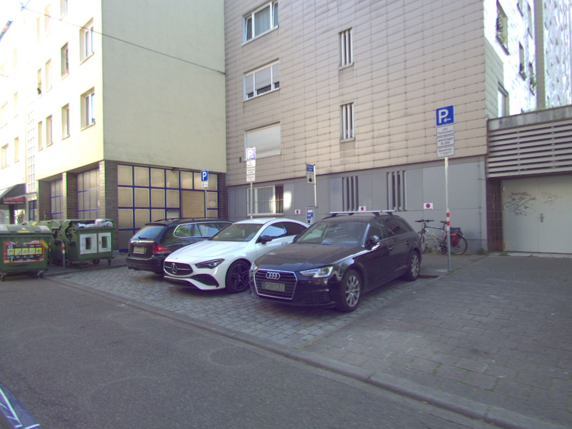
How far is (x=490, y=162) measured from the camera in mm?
10734

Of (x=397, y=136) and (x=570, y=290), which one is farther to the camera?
(x=397, y=136)

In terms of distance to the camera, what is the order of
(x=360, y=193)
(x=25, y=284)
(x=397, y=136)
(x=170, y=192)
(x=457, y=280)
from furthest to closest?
(x=170, y=192) → (x=360, y=193) → (x=397, y=136) → (x=25, y=284) → (x=457, y=280)

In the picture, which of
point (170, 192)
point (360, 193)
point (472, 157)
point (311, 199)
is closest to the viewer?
point (472, 157)

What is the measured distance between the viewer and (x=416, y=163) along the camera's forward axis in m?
12.0

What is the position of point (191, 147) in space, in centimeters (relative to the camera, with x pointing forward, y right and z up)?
(1716, -444, 309)

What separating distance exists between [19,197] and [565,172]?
2626 centimetres

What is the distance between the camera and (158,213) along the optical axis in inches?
635

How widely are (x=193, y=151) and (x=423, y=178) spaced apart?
10.5m

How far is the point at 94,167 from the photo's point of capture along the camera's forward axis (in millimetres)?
15684

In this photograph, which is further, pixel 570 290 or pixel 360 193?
pixel 360 193

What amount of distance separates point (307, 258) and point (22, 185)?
23.1m

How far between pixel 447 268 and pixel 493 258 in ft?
7.60

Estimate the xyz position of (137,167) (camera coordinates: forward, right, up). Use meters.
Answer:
(15.50, -6.27, 1.95)

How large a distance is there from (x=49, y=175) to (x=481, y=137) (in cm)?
1943

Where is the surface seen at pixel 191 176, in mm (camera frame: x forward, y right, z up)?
(17446, -4484, 1783)

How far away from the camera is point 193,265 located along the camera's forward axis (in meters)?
6.80

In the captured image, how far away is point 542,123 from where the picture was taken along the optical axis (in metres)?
9.80

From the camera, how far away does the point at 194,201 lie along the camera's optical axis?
27.3 metres

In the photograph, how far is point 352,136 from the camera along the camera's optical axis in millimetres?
13679

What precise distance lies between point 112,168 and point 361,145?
31.9 feet

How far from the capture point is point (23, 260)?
388 inches
